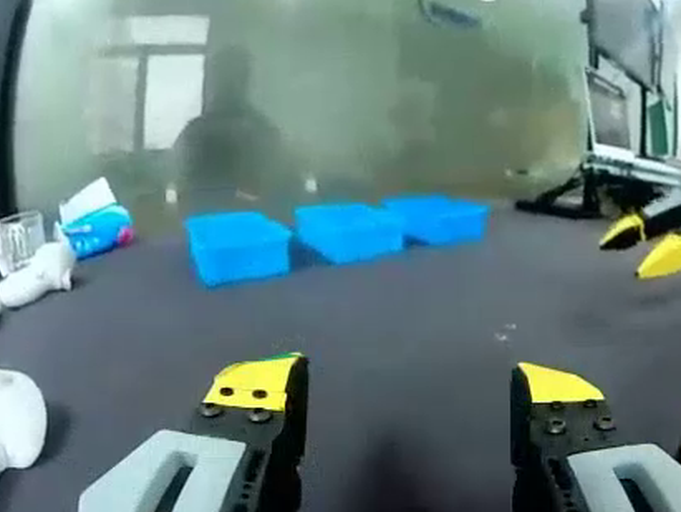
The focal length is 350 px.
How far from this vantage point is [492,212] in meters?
0.792

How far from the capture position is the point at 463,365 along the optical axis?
262mm

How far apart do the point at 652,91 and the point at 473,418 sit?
1239 millimetres

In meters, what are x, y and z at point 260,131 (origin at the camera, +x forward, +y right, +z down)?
(0.657, -0.166, -0.239)

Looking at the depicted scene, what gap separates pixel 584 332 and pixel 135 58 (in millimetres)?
819

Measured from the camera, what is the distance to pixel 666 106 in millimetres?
844

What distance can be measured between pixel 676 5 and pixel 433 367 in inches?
104.03

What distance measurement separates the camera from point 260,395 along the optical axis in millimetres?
93

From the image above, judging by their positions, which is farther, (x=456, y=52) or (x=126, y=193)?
(x=456, y=52)

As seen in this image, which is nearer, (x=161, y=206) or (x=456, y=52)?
(x=161, y=206)

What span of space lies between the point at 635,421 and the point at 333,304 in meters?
0.325

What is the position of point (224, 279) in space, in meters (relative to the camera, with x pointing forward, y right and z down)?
(0.402, -0.139, 0.029)

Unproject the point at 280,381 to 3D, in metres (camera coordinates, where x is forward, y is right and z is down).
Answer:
(0.097, -0.018, 0.036)

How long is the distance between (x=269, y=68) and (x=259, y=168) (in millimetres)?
203

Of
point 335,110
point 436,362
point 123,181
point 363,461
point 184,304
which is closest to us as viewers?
point 363,461

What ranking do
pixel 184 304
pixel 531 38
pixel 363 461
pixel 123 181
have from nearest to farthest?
1. pixel 363 461
2. pixel 184 304
3. pixel 123 181
4. pixel 531 38

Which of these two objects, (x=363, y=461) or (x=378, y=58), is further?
(x=378, y=58)

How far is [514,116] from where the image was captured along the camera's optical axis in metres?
0.910

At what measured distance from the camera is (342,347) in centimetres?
31.3

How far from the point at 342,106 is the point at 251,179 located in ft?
0.816

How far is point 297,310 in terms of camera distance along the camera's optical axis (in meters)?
0.391

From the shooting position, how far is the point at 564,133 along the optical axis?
1.026 m

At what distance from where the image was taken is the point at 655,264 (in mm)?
217
